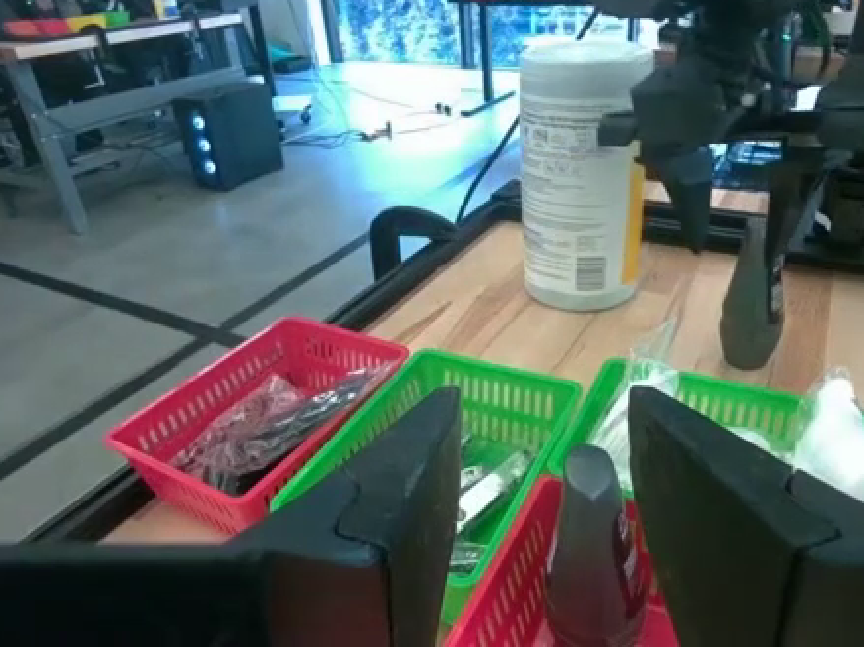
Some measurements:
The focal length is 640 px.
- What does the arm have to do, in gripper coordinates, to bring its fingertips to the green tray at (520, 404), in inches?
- 0.2in right, 5.6in down and 10.1in forward
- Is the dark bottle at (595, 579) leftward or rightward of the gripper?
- Right
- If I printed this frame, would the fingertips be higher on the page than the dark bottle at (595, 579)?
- Yes
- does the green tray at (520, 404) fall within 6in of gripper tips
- No
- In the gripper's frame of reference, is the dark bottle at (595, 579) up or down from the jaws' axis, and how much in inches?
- 5.1in down
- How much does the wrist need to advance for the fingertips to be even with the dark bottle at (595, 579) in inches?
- 3.9in
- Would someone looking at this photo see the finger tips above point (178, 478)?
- Yes
